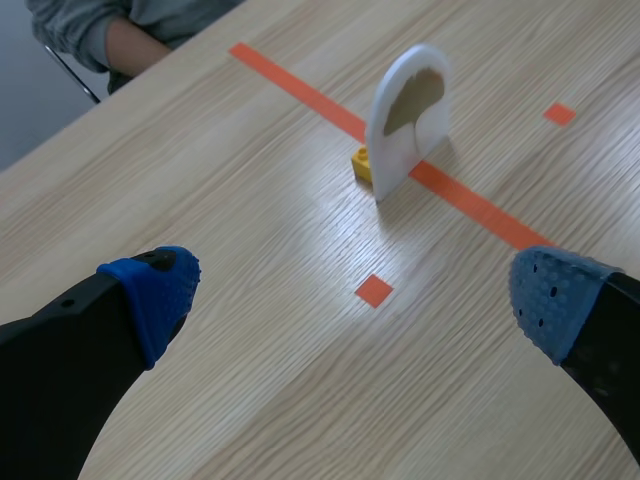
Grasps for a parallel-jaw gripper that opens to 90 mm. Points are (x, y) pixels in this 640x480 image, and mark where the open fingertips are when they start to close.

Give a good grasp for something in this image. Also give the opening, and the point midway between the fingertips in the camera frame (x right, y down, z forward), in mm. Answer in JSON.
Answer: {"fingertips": [[363, 103], [458, 82]], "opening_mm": 64, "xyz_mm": [59, -106, 267]}

